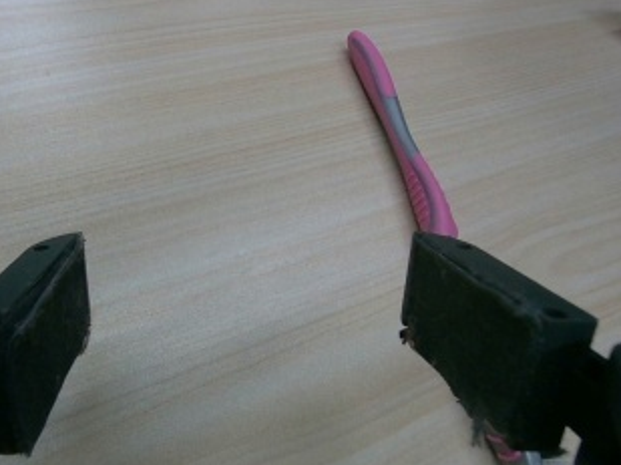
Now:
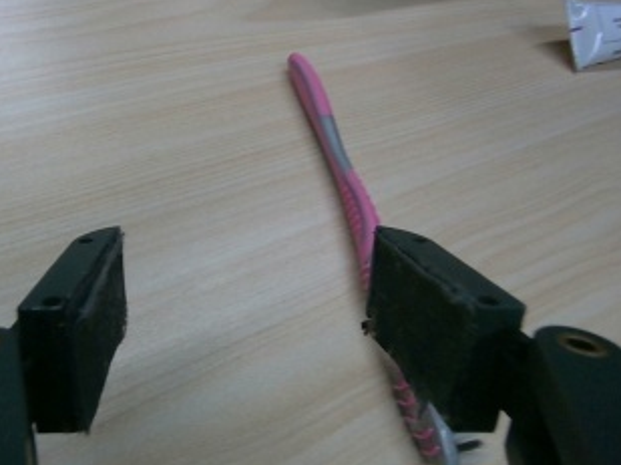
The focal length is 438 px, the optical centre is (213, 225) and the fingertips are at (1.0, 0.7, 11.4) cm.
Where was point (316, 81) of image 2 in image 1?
[379, 60]
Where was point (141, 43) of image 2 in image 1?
[192, 17]
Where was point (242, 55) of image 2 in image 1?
[298, 32]
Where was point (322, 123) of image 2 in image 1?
[385, 105]
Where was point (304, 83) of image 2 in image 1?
[366, 62]
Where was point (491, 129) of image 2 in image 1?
[564, 119]
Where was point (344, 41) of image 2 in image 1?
[406, 21]
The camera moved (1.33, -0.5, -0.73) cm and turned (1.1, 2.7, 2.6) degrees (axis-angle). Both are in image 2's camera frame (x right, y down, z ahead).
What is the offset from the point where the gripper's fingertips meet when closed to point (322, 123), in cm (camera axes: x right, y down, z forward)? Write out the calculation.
Match in image 1: (385, 105)
Lens distortion: small
With the camera's turn undone = (385, 105) rotated by (-1.1, -2.7, -2.6) degrees = (356, 109)
Disparity in x = 356 - 322 = 34 px
Pixels from centre = 356 - 213 = 143 px
Depth = (focal length * move right - pixels from centre * move ahead) / disparity = (438 * 1.33 - 143 * (-0.73)) / 34 = (582.54 - (-104.39)) / 34 = 686.93 / 34 = 20.2 cm
Right of the camera = (x - centre x) * depth / focal length = (322 - 213) * 20.2 / 438 = 5.0 cm
Down from the camera = (y - centre y) * depth / focal length = (123 - 225) * 20.2 / 438 = -4.7 cm
Offset = (right, down, depth) - fingertips = (5.0, -4.7, 20.2) - (1.0, 0.7, 11.4) = (4.0, -5.4, 8.8) cm
Between the fingers? no
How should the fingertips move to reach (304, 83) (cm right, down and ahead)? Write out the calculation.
Match in image 1: (366, 62)
Lens distortion: small
With the camera's turn undone = (366, 62) rotated by (-1.1, -2.7, -2.6) degrees = (335, 68)
Disparity in x = 335 - 304 = 31 px
Pixels from centre = 335 - 213 = 122 px
Depth = (focal length * move right - pixels from centre * move ahead) / disparity = (438 * 1.33 - 122 * (-0.73)) / 31 = (582.54 - (-89.06)) / 31 = 671.6 / 31 = 21.7 cm
Right of the camera = (x - centre x) * depth / focal length = (304 - 213) * 21.7 / 438 = 4.5 cm
Down from the camera = (y - centre y) * depth / focal length = (83 - 225) * 21.7 / 438 = -7.0 cm
Offset = (right, down, depth) - fingertips = (4.5, -7.0, 21.7) - (1.0, 0.7, 11.4) = (3.5, -7.7, 10.3) cm
Between the fingers? no
